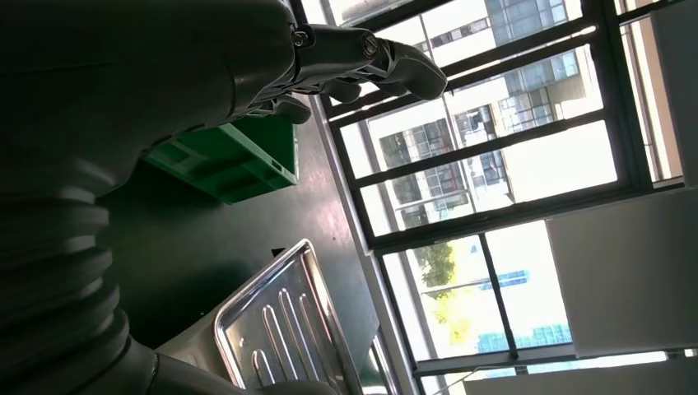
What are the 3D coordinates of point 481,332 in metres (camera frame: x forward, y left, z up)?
(3.221, -1.199, -1.205)

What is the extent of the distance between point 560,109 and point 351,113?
166.6 centimetres

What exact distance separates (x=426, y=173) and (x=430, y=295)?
3.716 ft

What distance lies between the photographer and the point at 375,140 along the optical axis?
3.159 m

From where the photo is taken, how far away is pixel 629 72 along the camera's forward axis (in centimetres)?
250.7

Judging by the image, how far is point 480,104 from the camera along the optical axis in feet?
9.447

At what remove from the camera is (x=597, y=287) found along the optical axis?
8.535ft

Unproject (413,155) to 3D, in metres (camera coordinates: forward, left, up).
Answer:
(3.097, -0.560, 0.390)

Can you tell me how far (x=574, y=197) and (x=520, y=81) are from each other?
99.8 centimetres

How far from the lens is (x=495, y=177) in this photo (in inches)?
116.12

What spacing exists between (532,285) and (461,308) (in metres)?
0.638

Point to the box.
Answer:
(239, 160)

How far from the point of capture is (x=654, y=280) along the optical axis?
2492 mm

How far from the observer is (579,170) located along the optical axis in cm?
276.7

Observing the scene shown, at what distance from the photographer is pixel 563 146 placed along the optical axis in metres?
2.770
